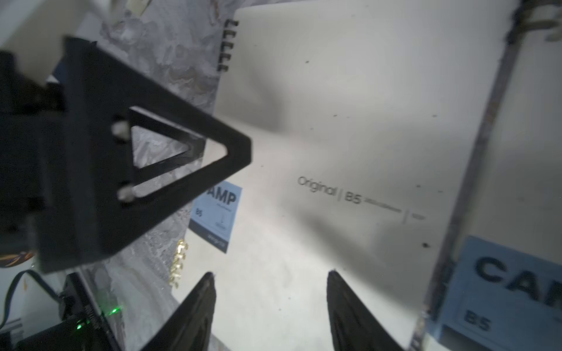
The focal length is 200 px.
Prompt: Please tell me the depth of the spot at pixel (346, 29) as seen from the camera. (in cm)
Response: 13.0 cm.

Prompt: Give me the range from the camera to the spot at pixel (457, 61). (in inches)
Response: 4.1 in.

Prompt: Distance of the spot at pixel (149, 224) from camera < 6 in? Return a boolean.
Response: True

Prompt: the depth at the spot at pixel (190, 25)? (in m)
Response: 0.224 m.

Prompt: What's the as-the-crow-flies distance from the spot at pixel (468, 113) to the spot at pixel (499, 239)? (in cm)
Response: 6.1 cm.

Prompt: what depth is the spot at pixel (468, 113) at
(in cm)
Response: 10.1 cm.

